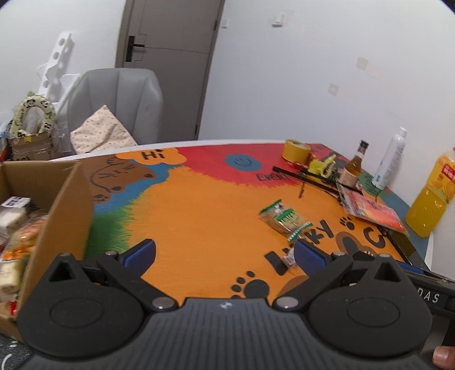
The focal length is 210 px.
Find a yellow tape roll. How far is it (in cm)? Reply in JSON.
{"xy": [294, 150], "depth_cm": 58.2}
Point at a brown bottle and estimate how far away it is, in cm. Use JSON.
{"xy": [351, 171], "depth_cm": 51.2}
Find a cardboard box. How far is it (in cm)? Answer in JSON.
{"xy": [56, 185], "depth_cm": 22.0}
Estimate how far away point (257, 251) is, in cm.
30.1
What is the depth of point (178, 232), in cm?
30.2
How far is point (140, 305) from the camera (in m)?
0.056
